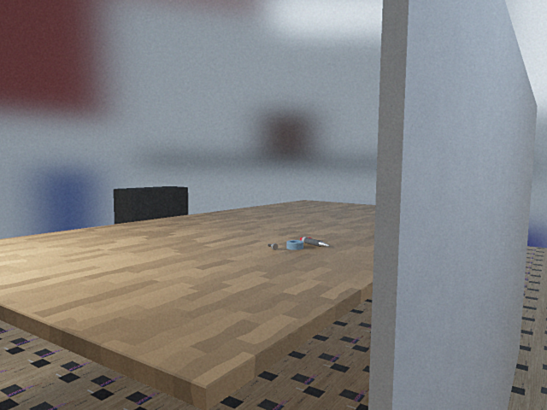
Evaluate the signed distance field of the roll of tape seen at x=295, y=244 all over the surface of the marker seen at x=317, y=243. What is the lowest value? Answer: 4 cm
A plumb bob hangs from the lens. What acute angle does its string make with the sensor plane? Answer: 6°
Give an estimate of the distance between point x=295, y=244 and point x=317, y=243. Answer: 8 cm
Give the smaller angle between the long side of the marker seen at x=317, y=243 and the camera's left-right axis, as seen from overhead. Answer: 54°
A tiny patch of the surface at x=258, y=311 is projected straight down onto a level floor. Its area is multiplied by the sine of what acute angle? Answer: 90°
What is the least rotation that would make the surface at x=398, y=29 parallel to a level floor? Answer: 90°
